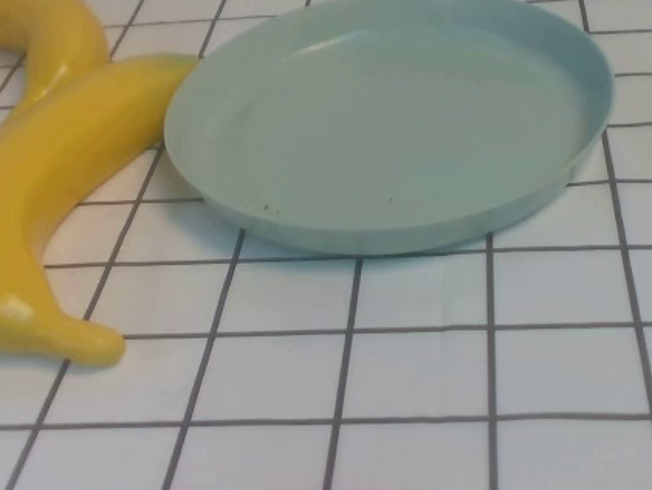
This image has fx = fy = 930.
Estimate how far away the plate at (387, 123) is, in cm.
38.0
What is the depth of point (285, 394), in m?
0.30
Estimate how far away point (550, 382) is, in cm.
29.6
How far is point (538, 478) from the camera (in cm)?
27.0
